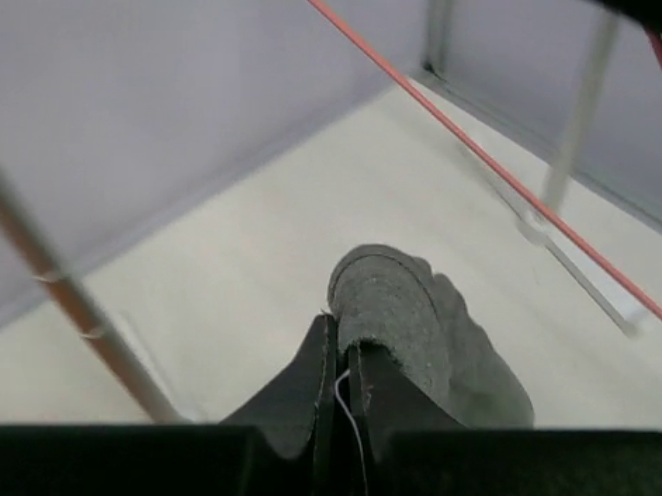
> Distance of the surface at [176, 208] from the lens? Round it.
80 centimetres.
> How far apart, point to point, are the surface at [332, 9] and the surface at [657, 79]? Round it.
44 centimetres.
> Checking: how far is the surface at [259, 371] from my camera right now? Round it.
64 centimetres.
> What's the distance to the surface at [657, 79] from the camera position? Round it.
67 centimetres.
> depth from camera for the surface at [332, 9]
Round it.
78 centimetres.
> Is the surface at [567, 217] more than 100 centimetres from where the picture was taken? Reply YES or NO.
NO.
